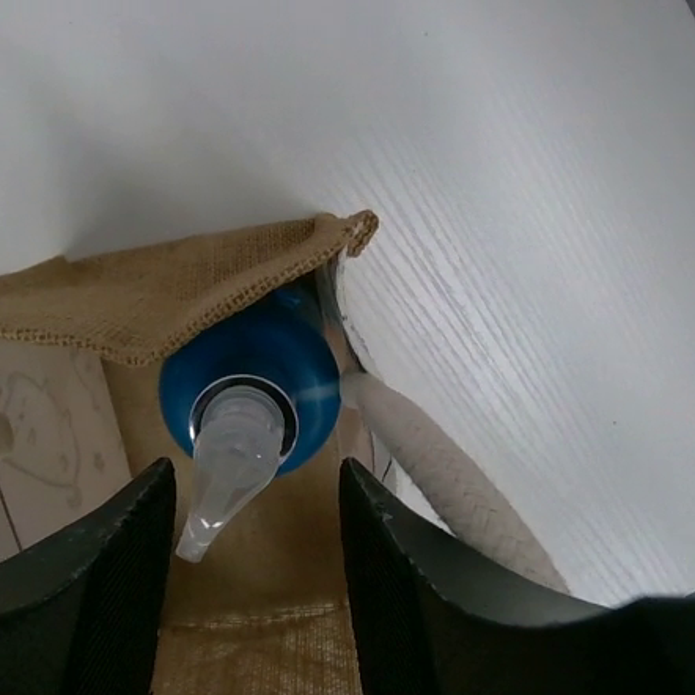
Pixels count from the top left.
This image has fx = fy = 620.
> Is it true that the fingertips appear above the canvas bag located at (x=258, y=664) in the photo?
Yes
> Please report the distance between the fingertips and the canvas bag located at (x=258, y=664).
Approximately 168 millimetres
